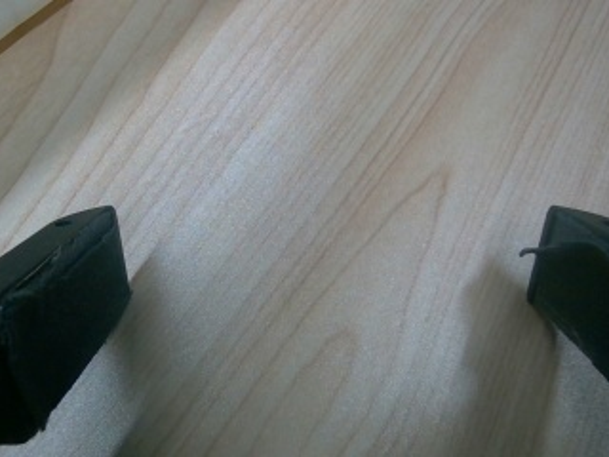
How far does the spot at (246, 48) sit from the spot at (471, 318)?
Options: 4.6 cm | 9.8 cm
9.8 cm
Report the depth value at the spot at (170, 303).
Options: 2.2 cm | 9.4 cm | 4.5 cm | 1.0 cm
9.4 cm
Distance from camera to the spot at (471, 318): does it exceed 20 cm?
Options: No | Yes
No
From this vantage point, how far off is the spot at (134, 37)?
Options: 6.3 cm | 12.5 cm | 25.0 cm
12.5 cm
i need the depth for the spot at (248, 421)
Options: 8.5 cm | 52.7 cm | 28.7 cm | 15.7 cm
8.5 cm
